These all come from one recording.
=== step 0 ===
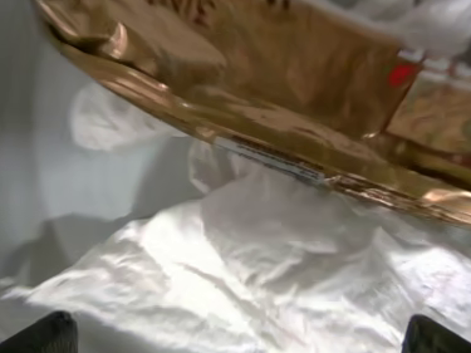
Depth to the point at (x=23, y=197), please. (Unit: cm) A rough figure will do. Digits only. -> 14
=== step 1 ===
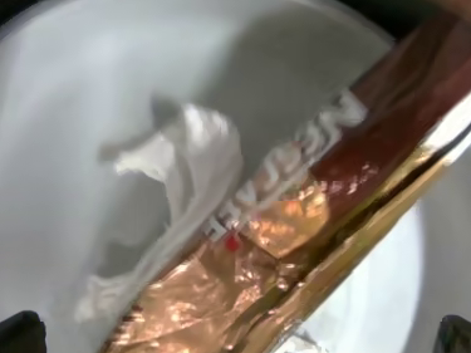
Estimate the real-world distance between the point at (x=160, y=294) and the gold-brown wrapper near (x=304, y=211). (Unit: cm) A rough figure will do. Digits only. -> 4
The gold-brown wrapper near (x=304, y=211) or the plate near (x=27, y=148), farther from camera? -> plate
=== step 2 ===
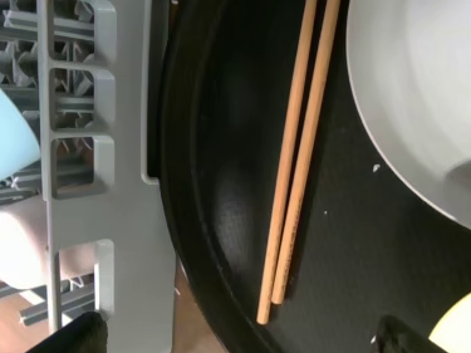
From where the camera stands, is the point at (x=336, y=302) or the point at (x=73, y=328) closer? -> point at (x=73, y=328)
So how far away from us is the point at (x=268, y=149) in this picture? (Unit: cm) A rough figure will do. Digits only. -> 26
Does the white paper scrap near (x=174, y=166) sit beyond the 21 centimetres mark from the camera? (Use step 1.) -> no
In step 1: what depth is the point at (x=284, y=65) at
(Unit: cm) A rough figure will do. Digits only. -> 13
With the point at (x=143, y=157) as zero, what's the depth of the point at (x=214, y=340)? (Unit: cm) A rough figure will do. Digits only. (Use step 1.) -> -4
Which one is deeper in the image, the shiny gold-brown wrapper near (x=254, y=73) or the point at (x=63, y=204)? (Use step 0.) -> point at (x=63, y=204)
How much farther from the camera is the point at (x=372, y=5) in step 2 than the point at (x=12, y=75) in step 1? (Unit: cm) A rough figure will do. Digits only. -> 7
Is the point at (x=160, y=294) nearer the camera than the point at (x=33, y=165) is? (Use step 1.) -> yes
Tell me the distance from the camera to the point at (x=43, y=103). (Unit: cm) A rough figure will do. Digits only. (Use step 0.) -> 14
